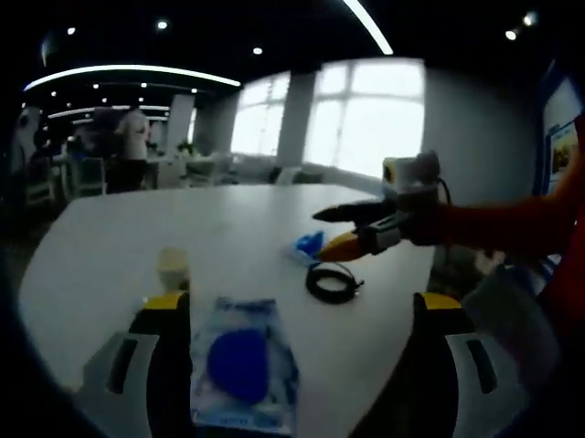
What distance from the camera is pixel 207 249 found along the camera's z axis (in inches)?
17.11

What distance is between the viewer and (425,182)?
0.201 m

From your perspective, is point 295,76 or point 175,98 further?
point 175,98

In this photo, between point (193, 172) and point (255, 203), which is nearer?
point (255, 203)

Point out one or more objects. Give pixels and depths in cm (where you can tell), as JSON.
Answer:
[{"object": "white table", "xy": [110, 247]}, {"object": "clear packet", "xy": [241, 366]}, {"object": "worktop", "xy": [228, 227], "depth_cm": 58.4}, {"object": "cream cup", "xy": [173, 266], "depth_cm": 22.7}]

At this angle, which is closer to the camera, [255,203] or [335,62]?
[255,203]

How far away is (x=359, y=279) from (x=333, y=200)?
0.886 metres

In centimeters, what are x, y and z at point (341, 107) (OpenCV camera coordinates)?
(60.8, -157.4, 250.6)

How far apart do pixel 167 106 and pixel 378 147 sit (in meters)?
5.913

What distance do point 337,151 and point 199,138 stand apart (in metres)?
5.355

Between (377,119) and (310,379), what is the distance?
2.679 metres

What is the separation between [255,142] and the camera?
12.673 ft

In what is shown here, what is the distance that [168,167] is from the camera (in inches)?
96.58

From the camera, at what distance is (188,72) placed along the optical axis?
271.2 cm

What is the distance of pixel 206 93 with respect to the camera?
14.954 ft

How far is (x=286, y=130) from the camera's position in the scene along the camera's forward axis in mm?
3238

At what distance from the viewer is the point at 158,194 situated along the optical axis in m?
0.774

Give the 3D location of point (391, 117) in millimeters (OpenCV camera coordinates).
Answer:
(1166, -1233, 2053)
